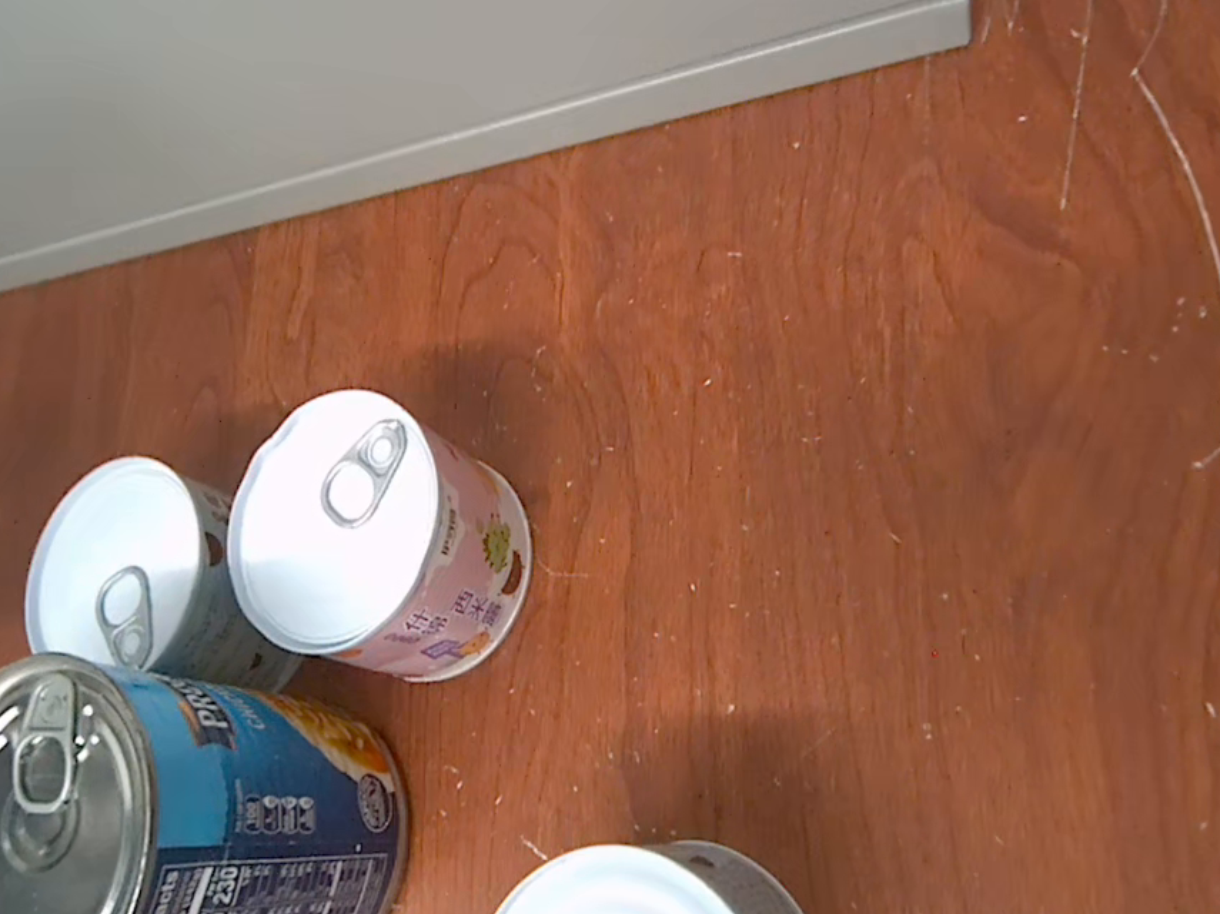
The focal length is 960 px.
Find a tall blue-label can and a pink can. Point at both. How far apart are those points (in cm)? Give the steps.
Tall blue-label can: pixel (157, 834), depth ≈ 22.2 cm
Pink can: pixel (377, 532), depth ≈ 27.8 cm
Gap in the image plane ≈ 7.5 cm
Depth gap = 27.8 - 22.2 = 5.6 cm
Total distance = sqrt(gap in the image plane^2 + depth gap^2) = sqrt(7.5^2 + 5.6^2) = 9.4 cm
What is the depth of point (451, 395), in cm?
35.4
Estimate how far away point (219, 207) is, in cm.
40.7
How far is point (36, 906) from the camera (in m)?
0.23
